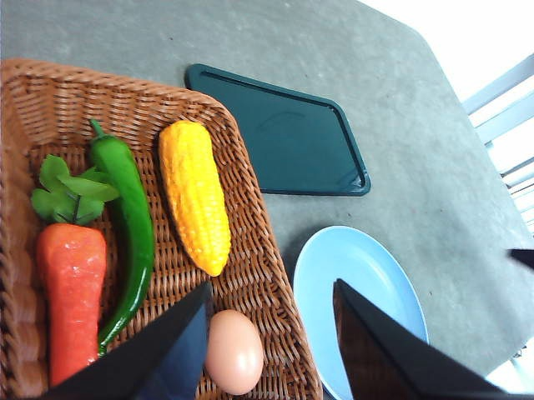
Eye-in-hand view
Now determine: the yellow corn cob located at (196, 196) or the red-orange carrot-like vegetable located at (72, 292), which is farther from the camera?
The yellow corn cob is the farther one.
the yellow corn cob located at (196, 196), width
Best guess: 4.5 cm.
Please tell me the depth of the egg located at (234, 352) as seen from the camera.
The egg located at (234, 352) sits about 27.2 cm away.
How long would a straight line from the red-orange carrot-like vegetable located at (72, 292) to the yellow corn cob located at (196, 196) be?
11.2 cm
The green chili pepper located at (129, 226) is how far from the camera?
Somewhere near 27.9 cm.
